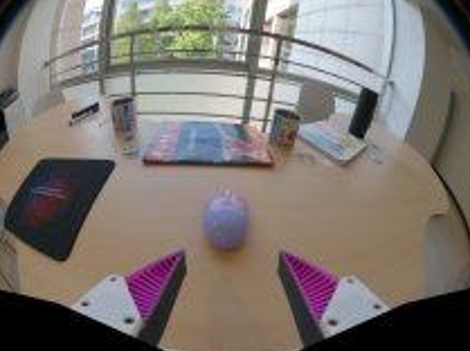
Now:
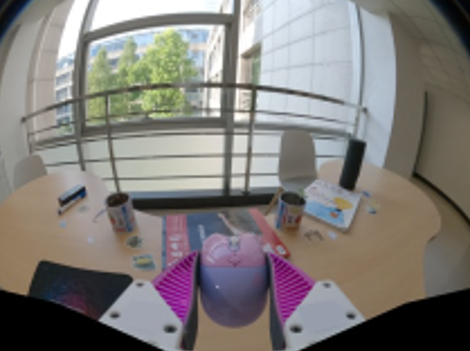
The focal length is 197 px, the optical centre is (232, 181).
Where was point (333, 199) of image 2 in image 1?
[338, 137]
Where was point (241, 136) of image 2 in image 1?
[264, 81]
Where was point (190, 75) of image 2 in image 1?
[217, 20]
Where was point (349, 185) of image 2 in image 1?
[358, 133]
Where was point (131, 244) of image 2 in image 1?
[126, 139]
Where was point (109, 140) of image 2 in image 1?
[132, 76]
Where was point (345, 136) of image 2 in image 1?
hidden
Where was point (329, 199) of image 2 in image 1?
[333, 136]
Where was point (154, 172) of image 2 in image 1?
[173, 107]
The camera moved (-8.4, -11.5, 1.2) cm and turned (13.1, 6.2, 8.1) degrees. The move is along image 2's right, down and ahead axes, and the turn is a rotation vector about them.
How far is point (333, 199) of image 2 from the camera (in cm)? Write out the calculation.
Same point in image 1: (338, 137)
Lens distortion: too large to triangulate
Depth by eye ≈ 63.6 cm
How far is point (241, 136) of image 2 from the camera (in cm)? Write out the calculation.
Same point in image 1: (264, 81)
Lens distortion: too large to triangulate
Depth by eye ≈ 178.7 cm
